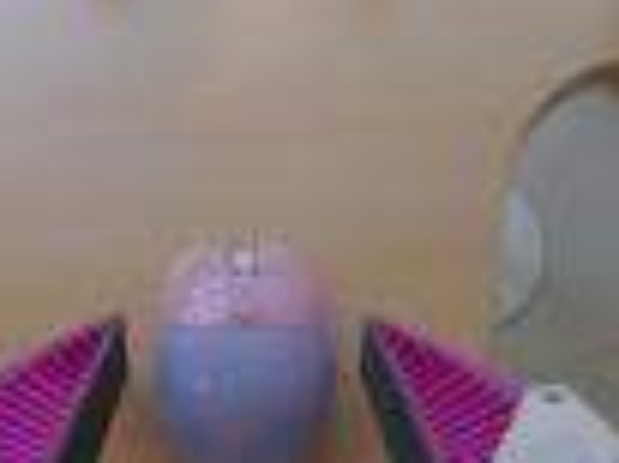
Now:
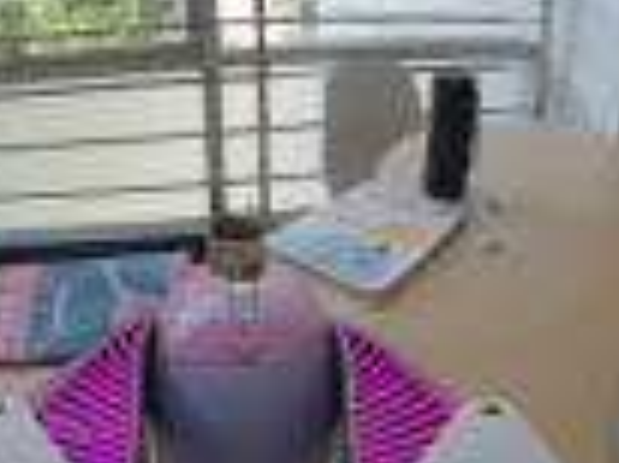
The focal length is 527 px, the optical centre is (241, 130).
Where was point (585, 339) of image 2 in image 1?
[510, 33]
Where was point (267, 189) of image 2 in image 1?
out of view
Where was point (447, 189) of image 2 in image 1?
out of view
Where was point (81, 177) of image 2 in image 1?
out of view
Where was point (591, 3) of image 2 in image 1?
out of view
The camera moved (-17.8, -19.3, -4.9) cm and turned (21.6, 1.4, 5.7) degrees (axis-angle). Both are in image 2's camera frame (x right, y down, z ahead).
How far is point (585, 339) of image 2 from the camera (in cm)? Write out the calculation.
Match in image 1: (510, 33)
Lens distortion: too large to triangulate
Depth by eye ~ 48.4 cm
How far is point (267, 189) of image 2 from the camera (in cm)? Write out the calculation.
Match in image 1: out of view, so can't triangulate
Depth by eye ~ 204.1 cm
